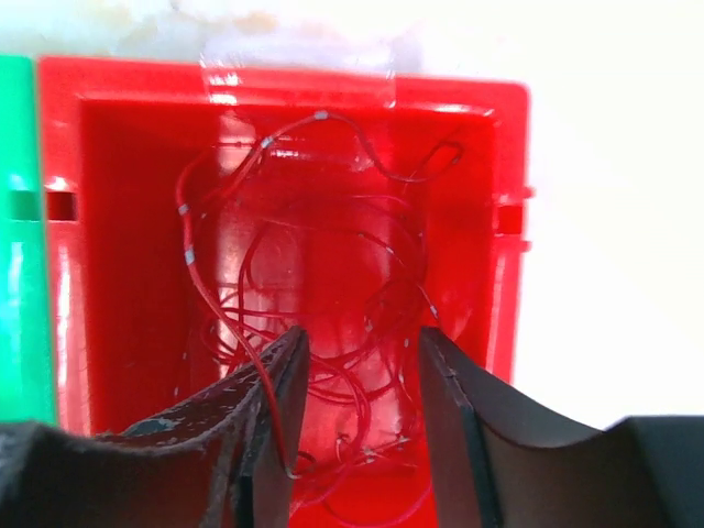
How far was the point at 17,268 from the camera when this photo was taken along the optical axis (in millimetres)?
120

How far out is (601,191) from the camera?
7.88 inches

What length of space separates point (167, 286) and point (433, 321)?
0.334 ft

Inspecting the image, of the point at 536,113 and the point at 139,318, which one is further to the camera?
the point at 536,113

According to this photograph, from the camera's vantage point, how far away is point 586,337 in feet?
0.684

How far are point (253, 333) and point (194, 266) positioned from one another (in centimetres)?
3.6

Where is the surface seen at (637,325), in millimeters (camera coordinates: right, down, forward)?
(130, 28, 209)

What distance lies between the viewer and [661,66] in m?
0.194

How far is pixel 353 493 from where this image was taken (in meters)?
0.203

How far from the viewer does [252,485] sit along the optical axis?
0.247 ft

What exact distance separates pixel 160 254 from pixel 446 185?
9.9 cm

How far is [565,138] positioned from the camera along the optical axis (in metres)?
0.197

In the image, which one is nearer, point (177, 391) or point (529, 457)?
point (529, 457)

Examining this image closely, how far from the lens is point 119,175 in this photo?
0.421 ft

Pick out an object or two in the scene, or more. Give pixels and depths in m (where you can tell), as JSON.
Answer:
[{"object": "red bin", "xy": [286, 77], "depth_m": 0.115}, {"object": "red cable", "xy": [271, 393]}]

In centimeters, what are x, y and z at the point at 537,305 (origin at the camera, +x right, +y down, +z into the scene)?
(8.2, 1.8, 20.6)

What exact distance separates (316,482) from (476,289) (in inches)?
4.86

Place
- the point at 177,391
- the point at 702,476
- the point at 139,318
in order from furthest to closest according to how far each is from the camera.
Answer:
the point at 177,391 > the point at 139,318 > the point at 702,476
